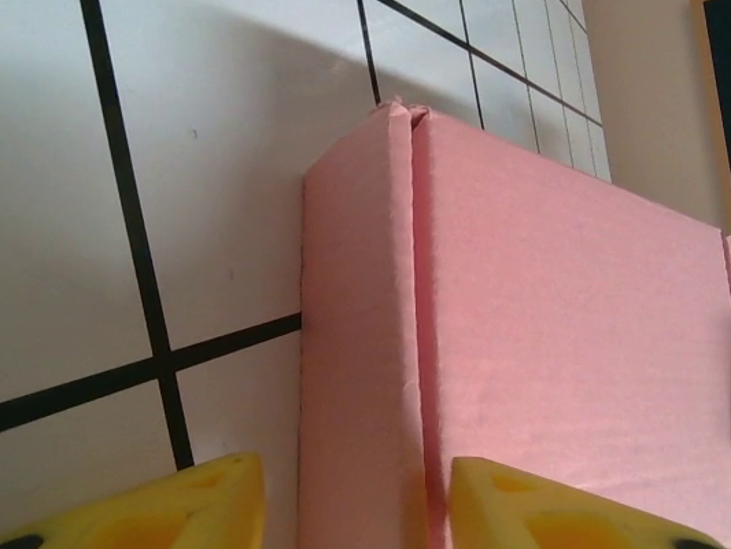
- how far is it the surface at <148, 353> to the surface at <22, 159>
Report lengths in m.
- Just about 0.037 m.
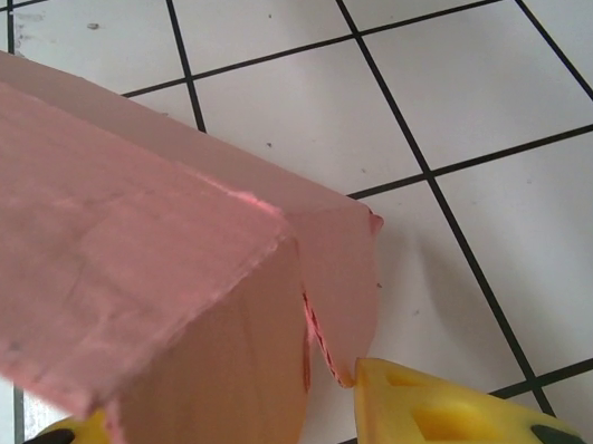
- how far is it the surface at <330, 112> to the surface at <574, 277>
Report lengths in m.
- Just about 0.138 m.
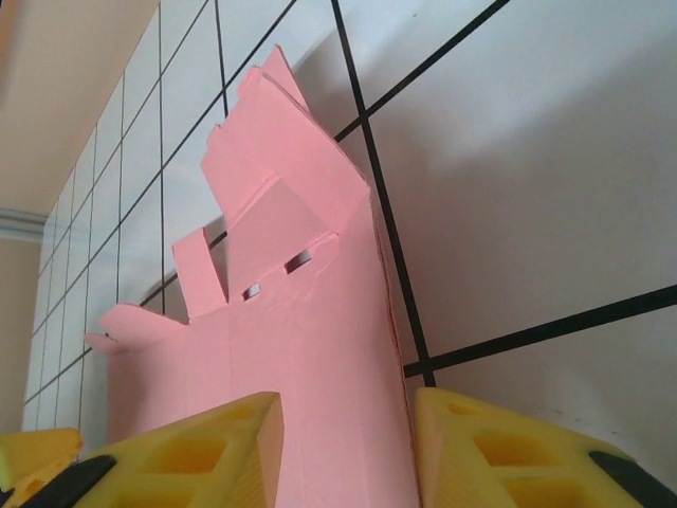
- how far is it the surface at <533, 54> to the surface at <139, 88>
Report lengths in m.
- Just about 0.407 m.
